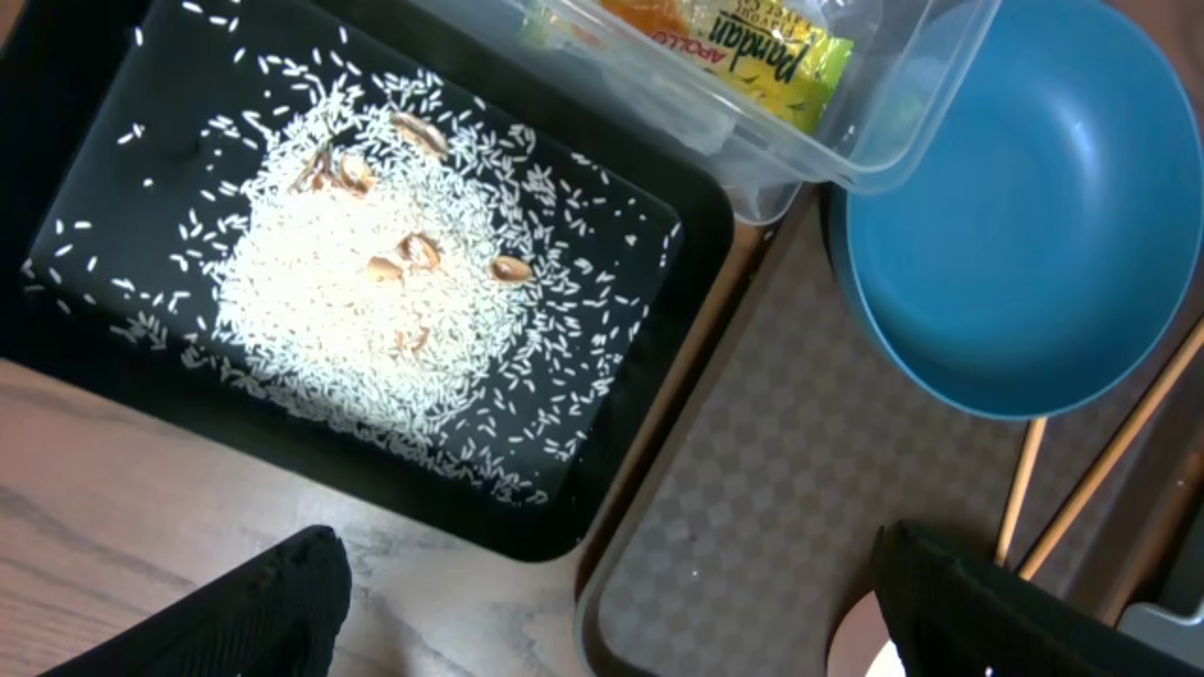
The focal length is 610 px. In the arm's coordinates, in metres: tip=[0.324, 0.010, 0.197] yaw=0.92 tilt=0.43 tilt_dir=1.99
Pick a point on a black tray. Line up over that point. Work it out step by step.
Black tray: at (72, 38)
Spot straight below the gripper: (511, 376)
Gap right in the image: about -0.168 m
Gap up in the image: about 0.136 m
Image right, in the arm's axes = (cos(yaw), sin(yaw)) = (cos(0.92), sin(0.92)) = (0.606, 0.796)
Image up, in the arm's axes = (-sin(yaw), cos(yaw)) = (-0.796, 0.606)
Move = gap right * image right + gap up * image up = -0.168 * (0.606, 0.796) + 0.136 * (-0.796, 0.606) = (-0.210, -0.051) m
Goal = tip + move = (0.324, 0.010) + (-0.210, -0.051) = (0.114, -0.041) m
Length of the move = sqrt((-0.210)^2 + (-0.051)^2) = 0.216 m
Lined up before moving (within 0.02 m)? 0.216 >= 0.02, so no
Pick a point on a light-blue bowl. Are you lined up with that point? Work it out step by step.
Light-blue bowl: at (1018, 262)
Spot straight below the gripper: (511, 376)
Gap right in the image: about 0.282 m
Gap up in the image: about 0.061 m
Image right, in the arm's axes = (cos(yaw), sin(yaw)) = (cos(0.92), sin(0.92)) = (0.606, 0.796)
Image up, in the arm's axes = (-sin(yaw), cos(yaw)) = (-0.796, 0.606)
Move = gap right * image right + gap up * image up = 0.282 * (0.606, 0.796) + 0.061 * (-0.796, 0.606) = (0.122, 0.261) m
Goal = tip + move = (0.324, 0.010) + (0.122, 0.261) = (0.446, 0.271) m
Length of the move = sqrt(0.122^2 + 0.261^2) = 0.288 m
Lined up (within 0.02 m)? 0.288 >= 0.02, so no
